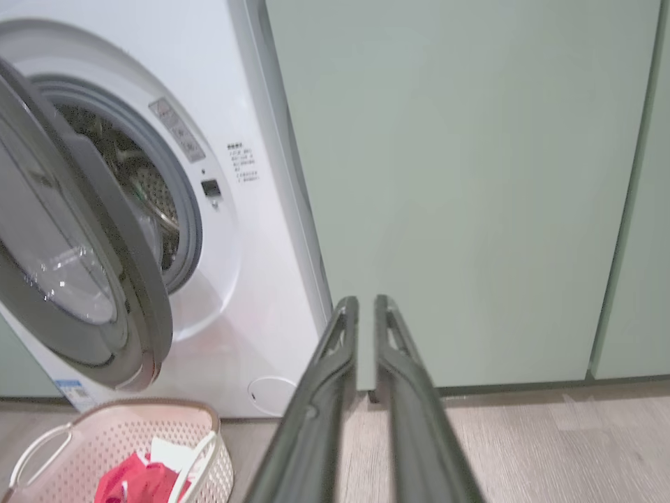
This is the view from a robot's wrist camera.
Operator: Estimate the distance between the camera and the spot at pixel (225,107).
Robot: 43.0 cm
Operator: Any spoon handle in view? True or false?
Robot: false
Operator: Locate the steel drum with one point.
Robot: (148,188)
